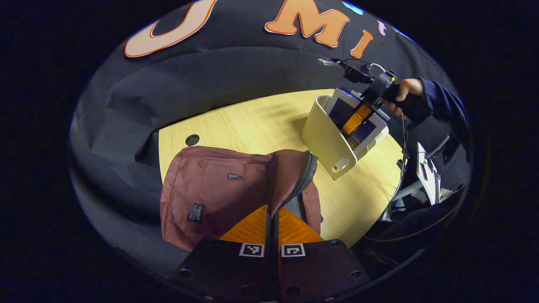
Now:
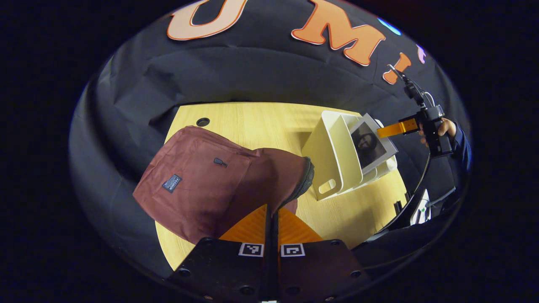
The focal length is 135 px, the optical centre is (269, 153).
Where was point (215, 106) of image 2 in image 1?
[197, 119]
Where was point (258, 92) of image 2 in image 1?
[238, 93]
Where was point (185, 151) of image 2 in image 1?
[193, 176]
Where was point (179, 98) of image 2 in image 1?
[155, 122]
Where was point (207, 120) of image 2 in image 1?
[196, 136]
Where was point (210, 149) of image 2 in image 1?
[219, 166]
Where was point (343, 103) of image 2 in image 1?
[319, 84]
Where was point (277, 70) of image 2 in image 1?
[253, 67]
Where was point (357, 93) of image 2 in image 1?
[330, 71]
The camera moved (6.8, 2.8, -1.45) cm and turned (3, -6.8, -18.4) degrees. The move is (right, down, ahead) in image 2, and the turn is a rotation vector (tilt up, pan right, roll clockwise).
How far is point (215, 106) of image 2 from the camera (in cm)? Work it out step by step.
In image 1: (197, 119)
Lens distortion: too large to triangulate
Depth by eye ≈ 56.1 cm
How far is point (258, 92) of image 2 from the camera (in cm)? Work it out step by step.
In image 1: (238, 93)
Lens distortion: too large to triangulate
Depth by eye ≈ 52.8 cm
